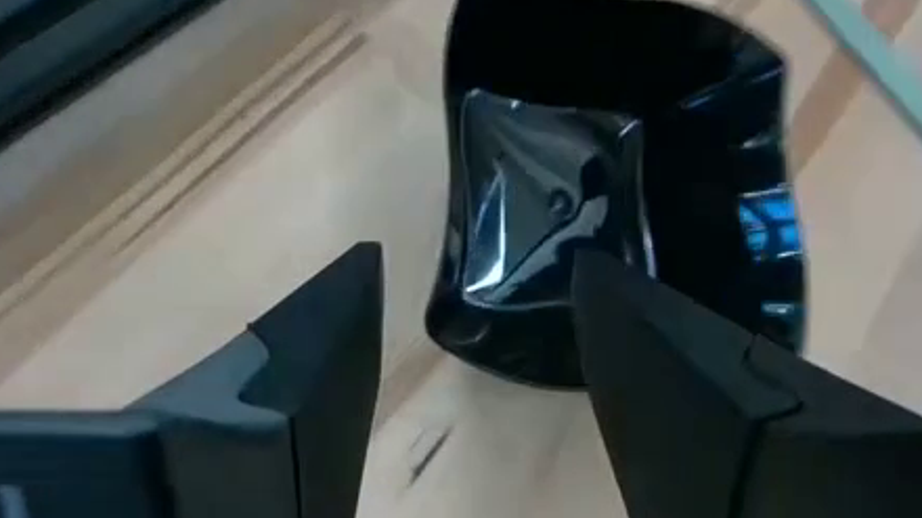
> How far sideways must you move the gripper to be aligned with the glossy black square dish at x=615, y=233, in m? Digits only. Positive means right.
0.038
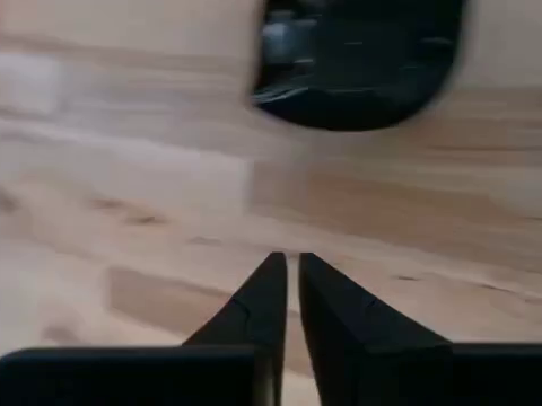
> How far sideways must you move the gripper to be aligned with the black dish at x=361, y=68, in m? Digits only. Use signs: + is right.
0.034
